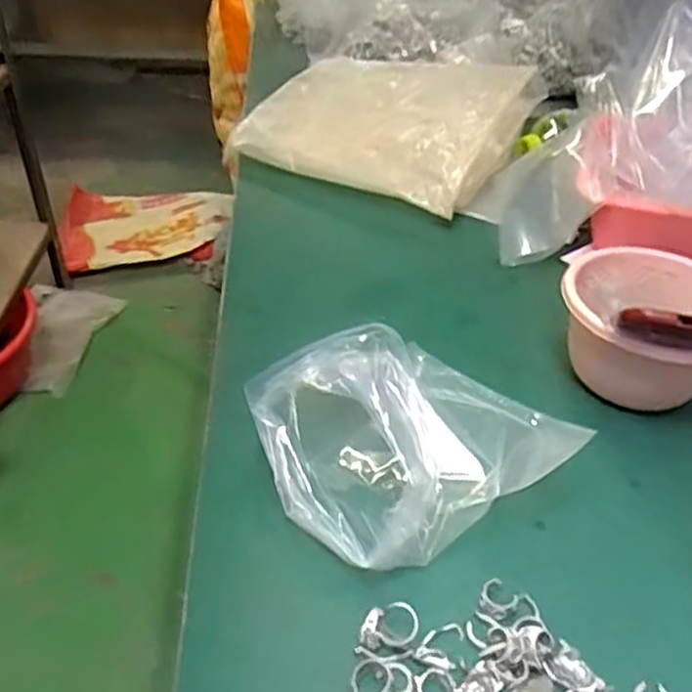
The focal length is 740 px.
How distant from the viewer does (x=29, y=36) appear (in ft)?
8.07

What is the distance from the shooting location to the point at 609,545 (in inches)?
19.89

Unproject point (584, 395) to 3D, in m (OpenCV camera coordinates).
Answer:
(0.201, 0.042, 0.619)

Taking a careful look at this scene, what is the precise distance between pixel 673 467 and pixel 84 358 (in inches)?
53.35

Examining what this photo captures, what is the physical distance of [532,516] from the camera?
20.29 inches

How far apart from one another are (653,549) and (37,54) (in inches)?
102.08

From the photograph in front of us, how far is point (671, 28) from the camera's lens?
0.77 m

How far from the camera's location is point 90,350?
1644 millimetres

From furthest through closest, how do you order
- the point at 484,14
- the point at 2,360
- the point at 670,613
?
the point at 2,360, the point at 484,14, the point at 670,613

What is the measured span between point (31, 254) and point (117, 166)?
87.8 cm

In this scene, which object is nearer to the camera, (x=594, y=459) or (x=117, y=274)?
(x=594, y=459)

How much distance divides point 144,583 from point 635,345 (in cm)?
104.3

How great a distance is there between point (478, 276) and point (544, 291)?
68 millimetres

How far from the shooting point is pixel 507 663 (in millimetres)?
420

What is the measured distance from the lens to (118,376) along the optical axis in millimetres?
1596

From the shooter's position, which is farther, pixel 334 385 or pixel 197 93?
pixel 197 93

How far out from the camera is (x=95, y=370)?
1.60m

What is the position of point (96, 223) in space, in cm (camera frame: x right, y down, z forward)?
(-68.5, -33.7, 201.9)

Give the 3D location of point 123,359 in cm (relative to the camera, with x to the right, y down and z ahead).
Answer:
(-49.8, 3.0, 164.6)

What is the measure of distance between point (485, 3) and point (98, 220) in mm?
1326

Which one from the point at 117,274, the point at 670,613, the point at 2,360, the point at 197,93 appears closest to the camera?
the point at 670,613

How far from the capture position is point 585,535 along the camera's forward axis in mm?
512
